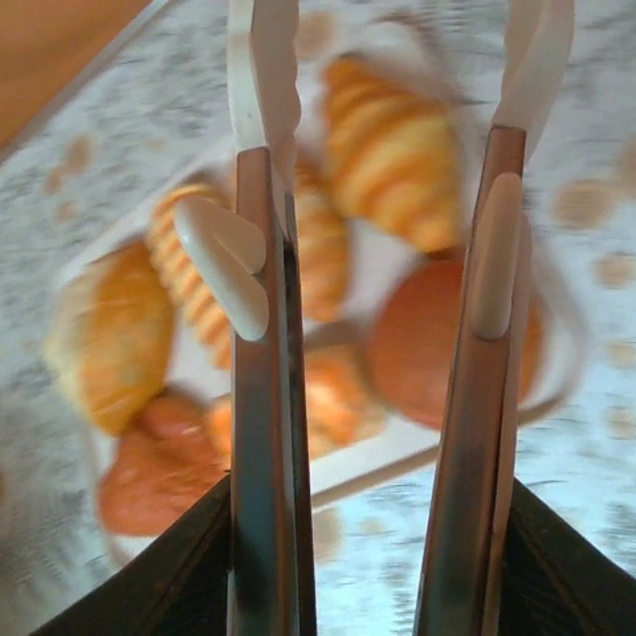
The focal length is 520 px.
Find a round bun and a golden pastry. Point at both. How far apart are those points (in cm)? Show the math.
Round bun: at (415, 327), depth ≈ 25.9 cm
Golden pastry: at (392, 145), depth ≈ 27.4 cm
Difference in the image plane ≈ 9.7 cm
Depth difference = 27.4 - 25.9 = 1.5 cm
Straight-line distance = sqrt(difference in the image plane^2 + depth difference^2) = sqrt(9.7^2 + 1.5^2) = 9.8 cm
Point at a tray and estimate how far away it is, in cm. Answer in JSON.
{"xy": [383, 259], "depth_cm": 32.1}
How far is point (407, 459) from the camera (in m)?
0.302
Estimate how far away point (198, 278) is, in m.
0.340
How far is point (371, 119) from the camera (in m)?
0.279
